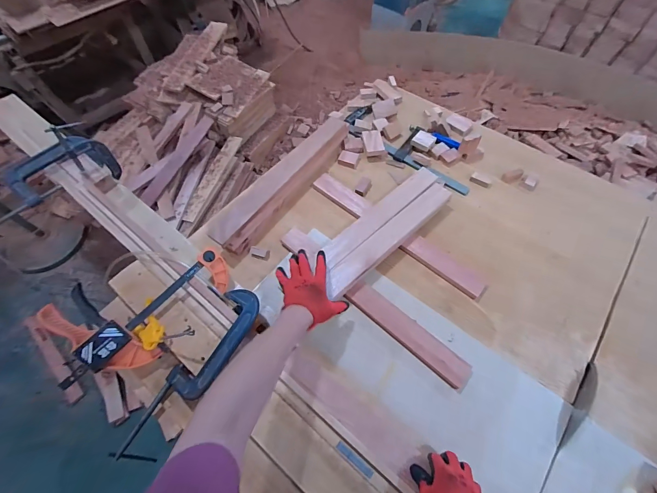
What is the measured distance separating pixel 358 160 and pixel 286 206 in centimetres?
28.4

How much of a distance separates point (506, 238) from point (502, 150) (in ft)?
1.21

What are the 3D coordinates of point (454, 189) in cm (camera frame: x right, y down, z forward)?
(37.3, -17.0, 92.5)

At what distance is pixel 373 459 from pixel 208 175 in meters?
1.37

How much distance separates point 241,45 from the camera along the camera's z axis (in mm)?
2412

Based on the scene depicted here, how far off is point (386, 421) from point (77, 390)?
1.45m

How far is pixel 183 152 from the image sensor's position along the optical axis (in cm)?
151.0

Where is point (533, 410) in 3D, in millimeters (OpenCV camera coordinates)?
(421, 336, 642)

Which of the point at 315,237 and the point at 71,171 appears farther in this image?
the point at 71,171

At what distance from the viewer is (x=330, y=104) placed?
216.6 cm

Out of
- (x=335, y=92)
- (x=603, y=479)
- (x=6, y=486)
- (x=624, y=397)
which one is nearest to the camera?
(x=603, y=479)

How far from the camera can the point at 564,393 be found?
0.67 meters

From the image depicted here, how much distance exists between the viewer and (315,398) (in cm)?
61.9

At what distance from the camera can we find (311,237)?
850mm

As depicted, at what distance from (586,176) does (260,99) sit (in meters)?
1.50

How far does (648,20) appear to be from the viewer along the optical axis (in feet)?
5.99

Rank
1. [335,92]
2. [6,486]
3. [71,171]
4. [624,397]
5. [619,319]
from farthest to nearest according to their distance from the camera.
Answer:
[335,92]
[6,486]
[71,171]
[619,319]
[624,397]

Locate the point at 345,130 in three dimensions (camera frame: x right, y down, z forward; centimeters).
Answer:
(5.4, -36.8, 99.5)

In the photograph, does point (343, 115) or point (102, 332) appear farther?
point (343, 115)

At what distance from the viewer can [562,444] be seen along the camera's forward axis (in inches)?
24.37

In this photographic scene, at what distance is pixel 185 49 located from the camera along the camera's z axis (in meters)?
1.72

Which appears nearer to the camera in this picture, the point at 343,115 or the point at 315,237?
the point at 315,237

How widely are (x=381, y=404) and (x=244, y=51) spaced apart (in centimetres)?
268.6
